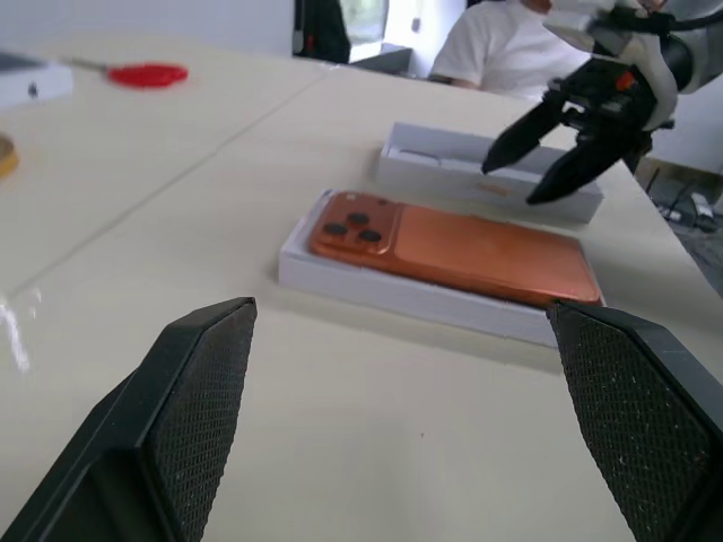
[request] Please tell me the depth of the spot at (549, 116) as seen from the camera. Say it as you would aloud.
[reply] thirty-two centimetres
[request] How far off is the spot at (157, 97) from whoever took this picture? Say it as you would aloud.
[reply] forty-nine centimetres
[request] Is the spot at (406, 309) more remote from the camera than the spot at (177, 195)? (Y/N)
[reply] N
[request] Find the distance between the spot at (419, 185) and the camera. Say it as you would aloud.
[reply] thirty-seven centimetres
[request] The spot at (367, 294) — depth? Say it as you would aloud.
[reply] twenty-four centimetres
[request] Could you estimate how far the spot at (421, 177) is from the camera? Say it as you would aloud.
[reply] thirty-seven centimetres
